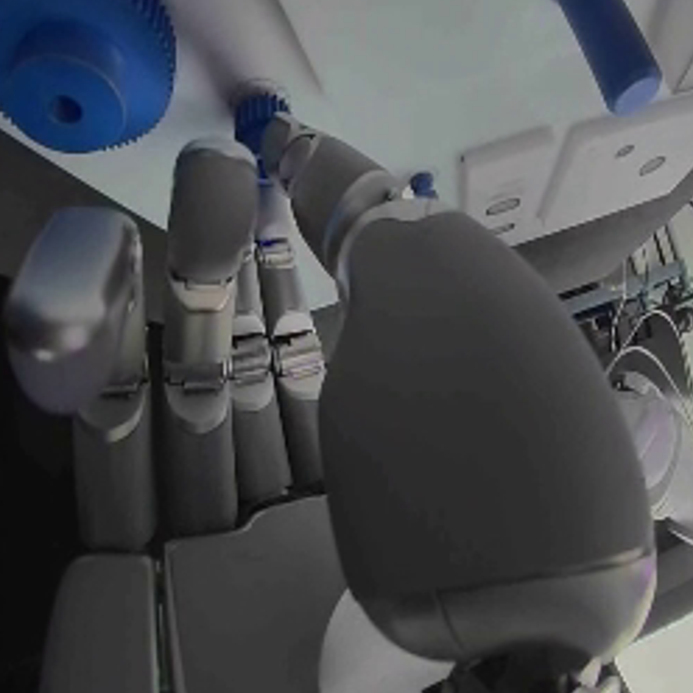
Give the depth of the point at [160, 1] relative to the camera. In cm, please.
It's 7.6 centimetres away.
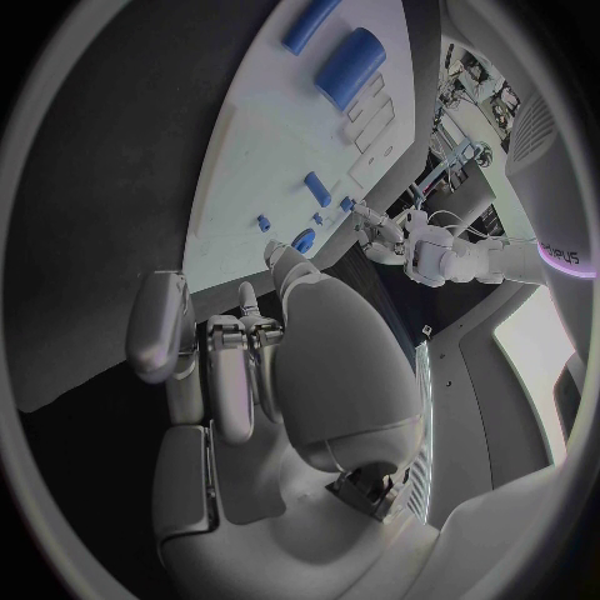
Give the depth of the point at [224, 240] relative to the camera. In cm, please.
It's 19.9 centimetres away.
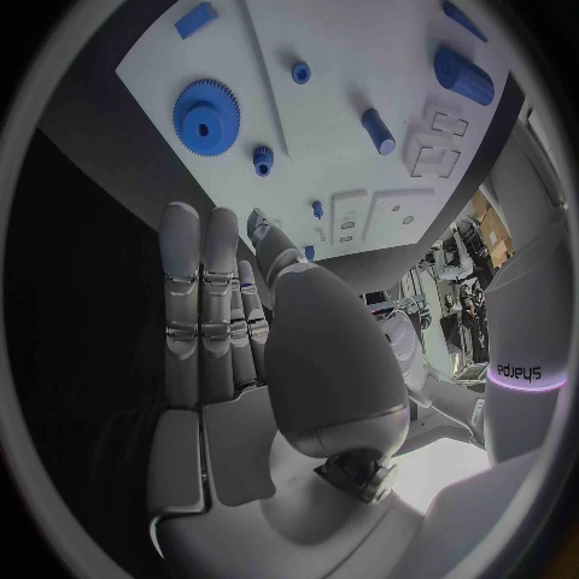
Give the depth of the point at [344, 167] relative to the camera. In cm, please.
It's 16.5 centimetres away.
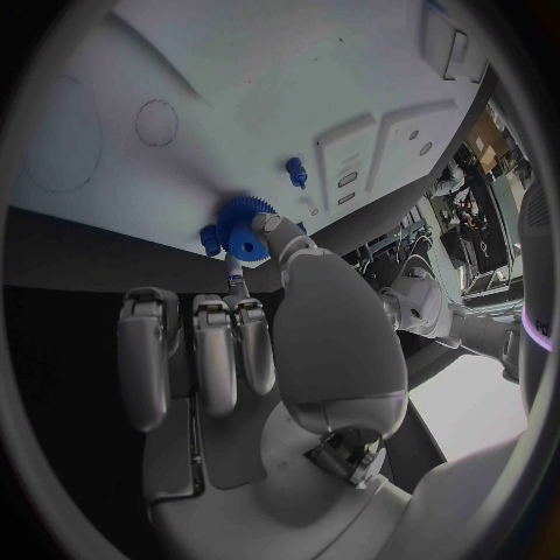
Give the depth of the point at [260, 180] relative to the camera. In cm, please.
It's 12.0 centimetres away.
